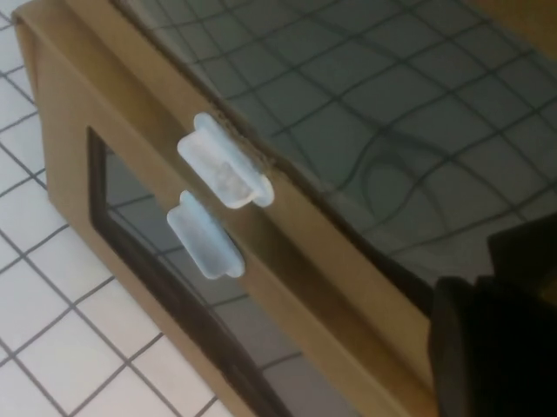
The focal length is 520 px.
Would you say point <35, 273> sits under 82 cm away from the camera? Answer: Yes.
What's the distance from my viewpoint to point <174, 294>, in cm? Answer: 29.0
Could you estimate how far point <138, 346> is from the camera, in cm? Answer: 31.4
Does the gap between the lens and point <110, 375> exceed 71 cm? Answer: No.
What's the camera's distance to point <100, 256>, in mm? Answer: 335
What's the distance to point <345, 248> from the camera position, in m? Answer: 0.164
